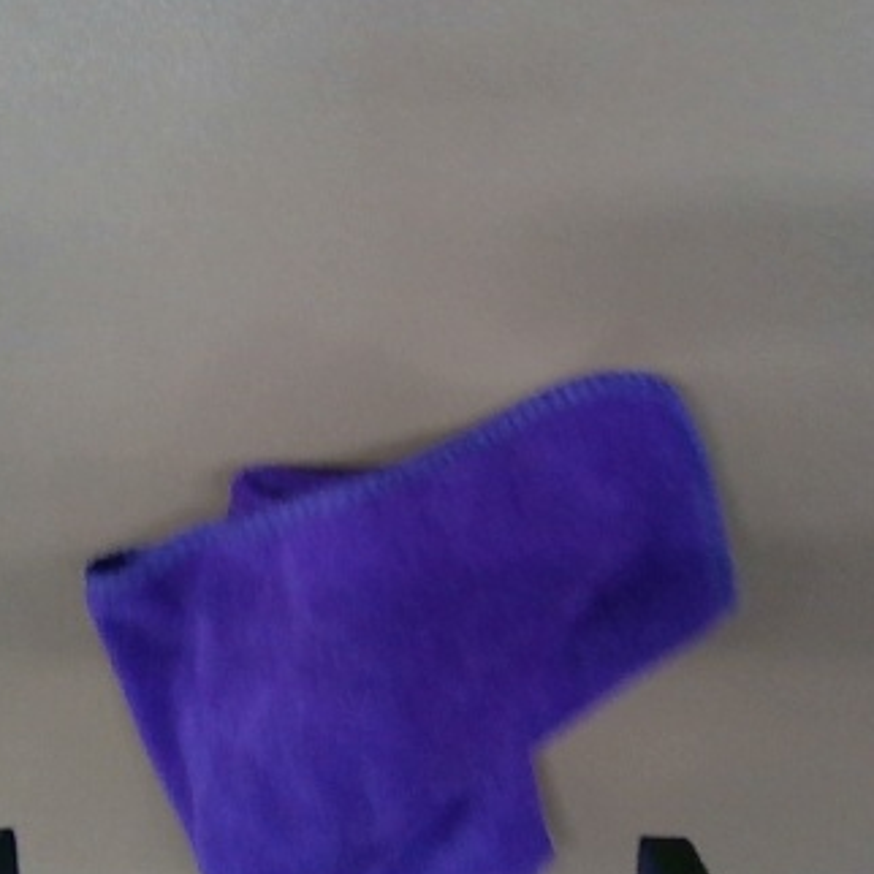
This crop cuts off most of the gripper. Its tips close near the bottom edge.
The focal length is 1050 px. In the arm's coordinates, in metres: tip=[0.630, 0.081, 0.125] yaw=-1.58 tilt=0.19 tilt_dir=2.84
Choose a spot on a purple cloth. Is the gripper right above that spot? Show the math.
Purple cloth: pixel (351, 660)
Going straight down, the gripper lands at: (382, 601)
Offset right in the picture: about -0.008 m
Offset up in the picture: about -0.015 m
Picture right, in the arm's axes = (cos(yaw), sin(yaw)) = (cos(-1.58), sin(-1.58)) = (-0.009, -1.000)
Picture up, in the arm's axes = (-sin(yaw), cos(yaw)) = (1.000, -0.009)
Move = offset right * picture right + offset up * picture up = -0.008 * (-0.009, -1.000) + (-0.015) * (1.000, -0.009) = (-0.015, 0.008) m
New position = tip + move = (0.630, 0.081) + (-0.015, 0.008) = (0.615, 0.089) m
Length of the move = sqrt((-0.015)^2 + 0.008^2) = 0.017 m
Lined up (within 0.02 m)? 0.017 < 0.02, so yes
